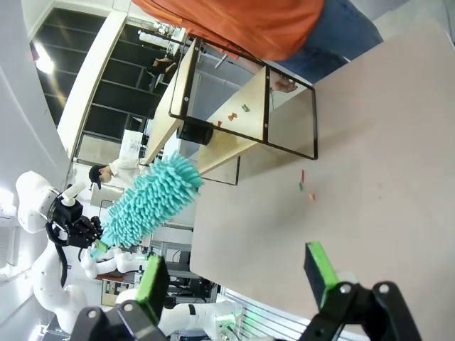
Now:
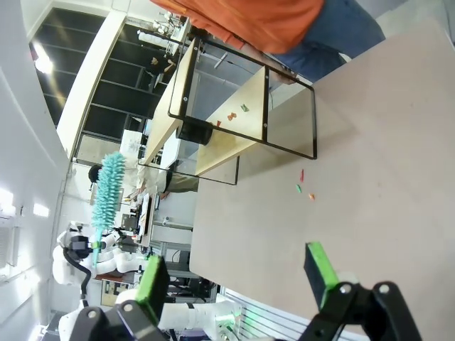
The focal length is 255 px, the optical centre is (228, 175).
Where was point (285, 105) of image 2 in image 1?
[286, 105]
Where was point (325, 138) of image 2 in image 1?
[326, 139]
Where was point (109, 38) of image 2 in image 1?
[110, 38]
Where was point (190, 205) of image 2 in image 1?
[191, 205]
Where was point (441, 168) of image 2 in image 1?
[440, 169]
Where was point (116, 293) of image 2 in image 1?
[117, 292]
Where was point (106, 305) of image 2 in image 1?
[106, 304]
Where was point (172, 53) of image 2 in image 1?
[173, 53]
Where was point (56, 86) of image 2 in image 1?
[57, 86]
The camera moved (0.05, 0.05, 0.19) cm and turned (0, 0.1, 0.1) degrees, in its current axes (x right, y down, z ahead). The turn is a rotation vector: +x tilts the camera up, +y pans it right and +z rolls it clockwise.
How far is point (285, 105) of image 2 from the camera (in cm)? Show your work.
In image 1: (286, 105)
Lens distortion: small
Without the rotation = (286, 105) rotated by (0, -0.1, -0.1) degrees = (285, 105)
Shift in x = 285 - 285 = 0 px, too small to triangulate
Estimated depth ~ 74.6 cm
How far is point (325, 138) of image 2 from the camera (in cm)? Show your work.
In image 1: (326, 139)
Lens distortion: too large to triangulate
Estimated depth ~ 57.1 cm
